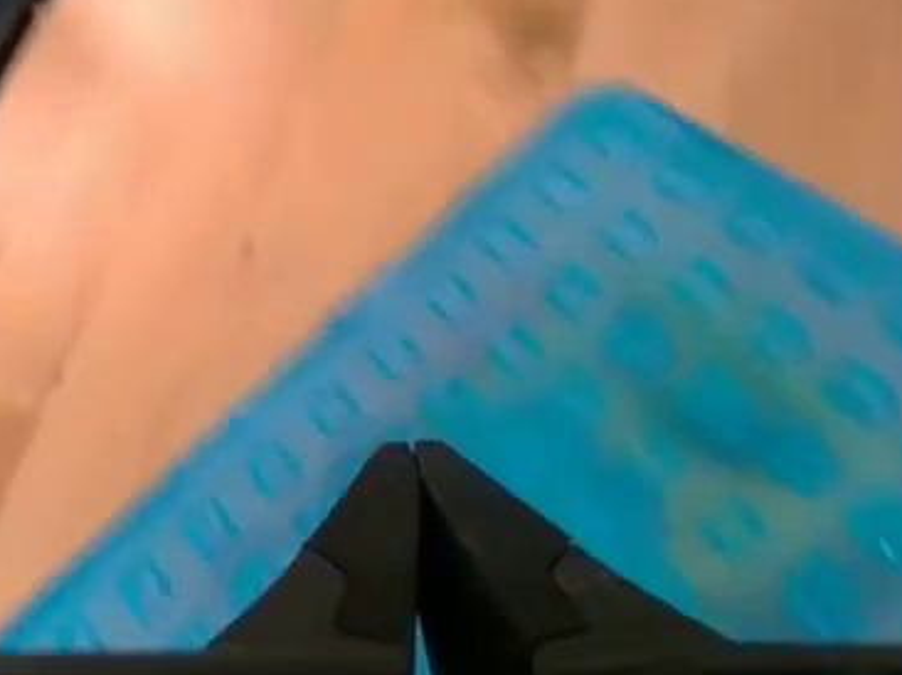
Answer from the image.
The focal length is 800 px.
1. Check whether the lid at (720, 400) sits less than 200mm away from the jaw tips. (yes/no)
yes
